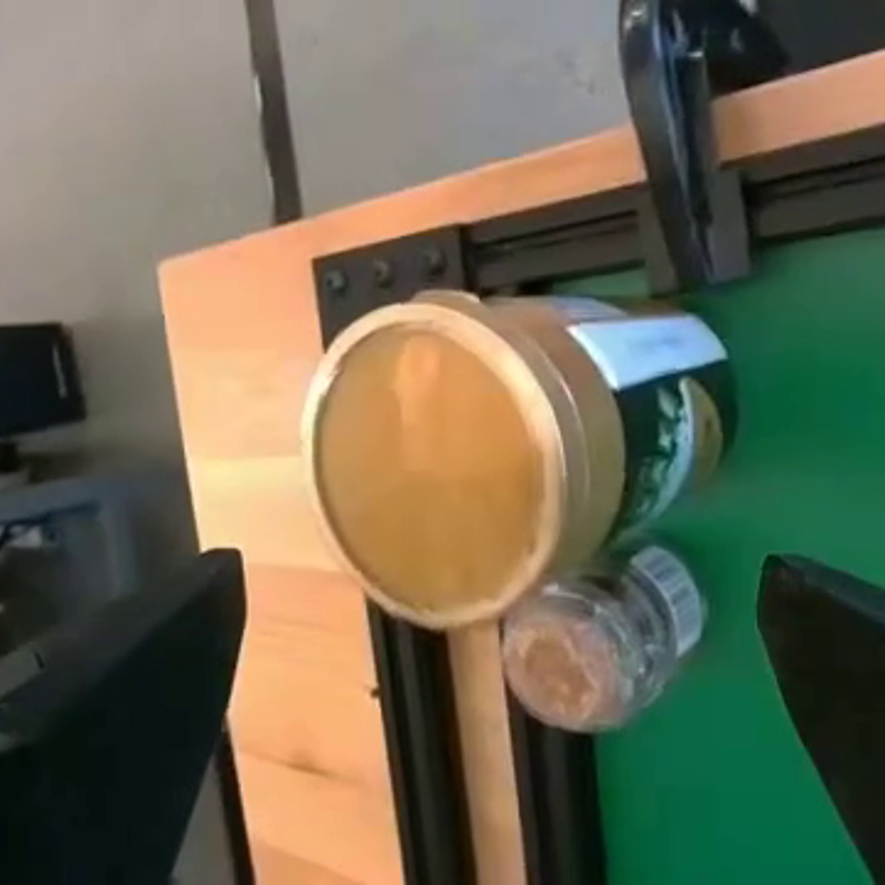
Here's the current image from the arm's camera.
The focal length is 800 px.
Query: Which has less clearance from the photo's top edge, the smaller jar seen at (603, 645) or the tan-capped spice jar seen at (463, 456)? Return JSON.
Result: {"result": "the tan-capped spice jar"}
Query: Scanning the camera image from right to left, does the dark clamp seen at (677, 136) show up later than the gripper? Return JSON.
Result: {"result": "no"}
Query: If this photo were rotated 90 degrees counterclockwise, would the tan-capped spice jar seen at (463, 456) be below or above the dark clamp seen at (677, 136)? Return JSON.
Result: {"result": "below"}
Query: Starting at the smaller jar seen at (603, 645) in the picture, which direction, left or right, leads horizontally to the tan-capped spice jar seen at (463, 456)? Return JSON.
Result: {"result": "left"}
Query: If the photo is trimmed a little at a time from the bottom, which of the smaller jar seen at (603, 645) or the tan-capped spice jar seen at (463, 456) gets cut off first? Return JSON.
Result: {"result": "the smaller jar"}
